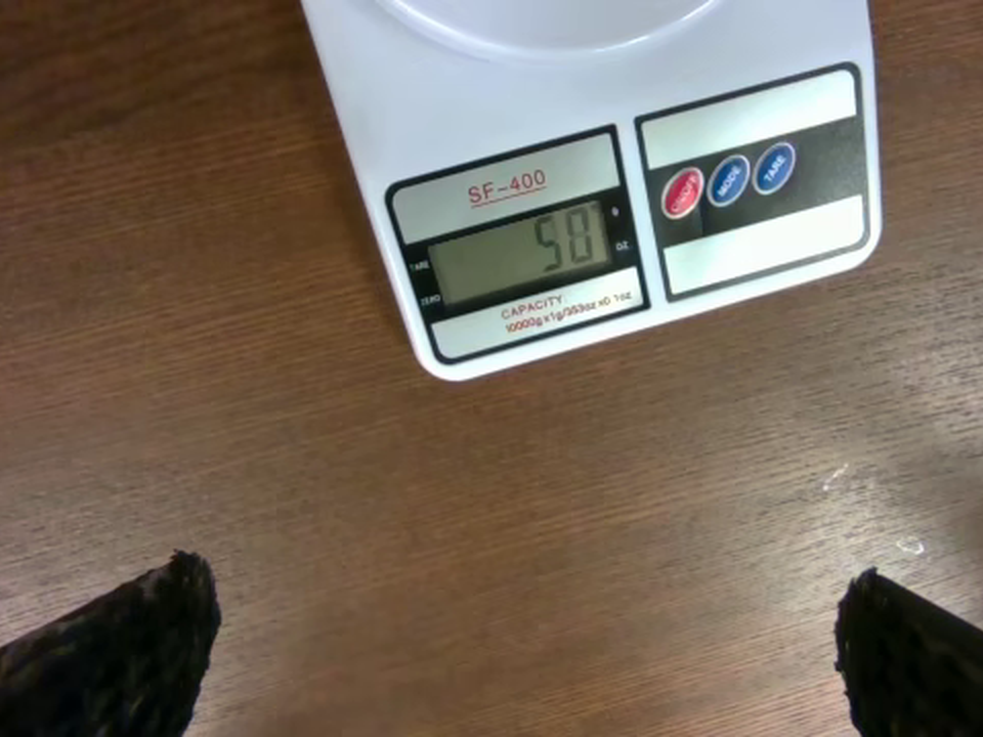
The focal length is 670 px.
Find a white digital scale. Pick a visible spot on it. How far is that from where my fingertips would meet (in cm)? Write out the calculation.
Where the fingertips would meet: pixel (533, 606), depth ~ 9.5 cm
White digital scale: pixel (613, 150), depth ~ 19.0 cm
Ahead = object depth - fingertip depth = 19.0 - 9.5 = 9.5 cm
Right of the fingertips ~ 2.2 cm
Down from the fingertips ~ -9.7 cm
Distance = sqrt(ahead**2 + right**2 + down**2) = sqrt(9.5**2 + 2.2**2 + (-9.7)**2) = 13.8 cm
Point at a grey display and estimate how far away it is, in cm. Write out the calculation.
Pixel: (549, 244)
Opposite edges: (438, 277), (605, 230)
Size in the image = sqrt((605 - 438)**2 + (277 - 230)**2) = 173 px
Physical size ~ 5.1 cm
Depth = focal length * physical size / size in the image = 670 * 5.1 / 173 = 19.8 cm
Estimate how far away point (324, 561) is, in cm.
23.0
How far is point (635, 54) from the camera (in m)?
0.18
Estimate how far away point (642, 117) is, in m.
0.19
